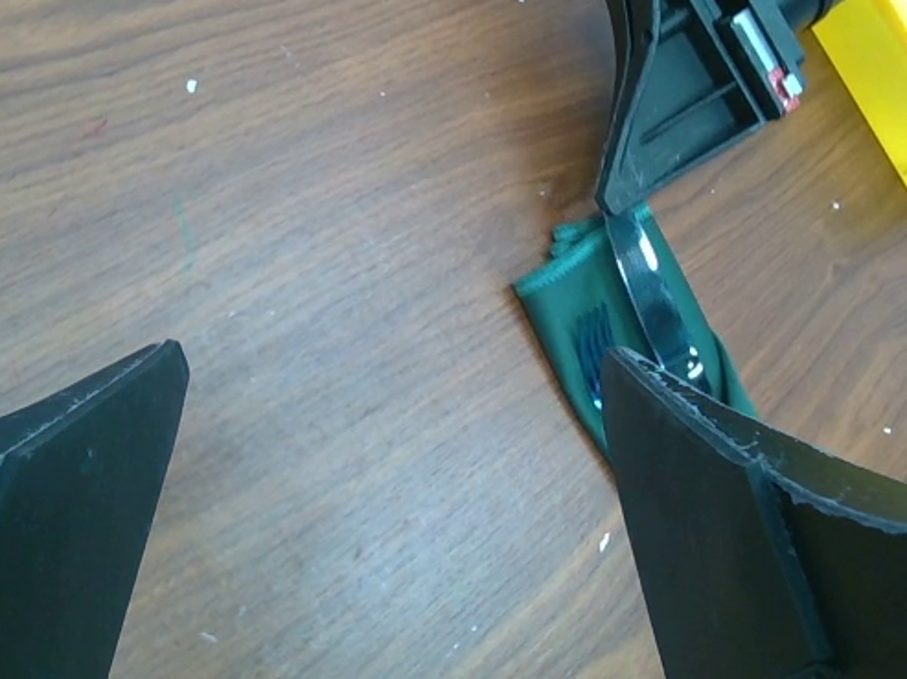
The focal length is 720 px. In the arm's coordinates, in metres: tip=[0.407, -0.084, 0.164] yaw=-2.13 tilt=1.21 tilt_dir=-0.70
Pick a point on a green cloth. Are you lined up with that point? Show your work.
Green cloth: pixel (578, 280)
Going straight down, the gripper lands at: (266, 428)
Error right in the picture ≈ 0.141 m
Error up in the picture ≈ 0.073 m
Picture right, in the arm's axes = (cos(yaw), sin(yaw)) = (cos(-2.13), sin(-2.13)) = (-0.531, -0.848)
Picture up, in the arm's axes = (-sin(yaw), cos(yaw)) = (0.848, -0.531)
Move = error right * picture right + error up * picture up = 0.141 * (-0.531, -0.848) + 0.073 * (0.848, -0.531) = (-0.013, -0.158) m
New position = tip + move = (0.407, -0.084) + (-0.013, -0.158) = (0.394, -0.242) m
Length of the move = sqrt((-0.013)^2 + (-0.158)^2) = 0.159 m
Lined up (within 0.02 m)? 0.159 >= 0.02, so no
